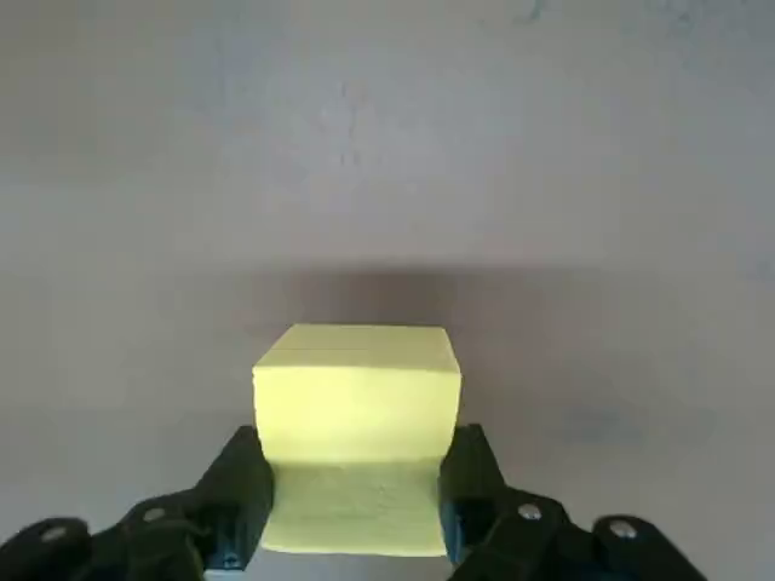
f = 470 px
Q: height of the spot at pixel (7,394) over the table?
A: 0.0 cm
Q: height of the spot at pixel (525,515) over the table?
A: 11.6 cm
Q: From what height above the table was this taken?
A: 20.3 cm
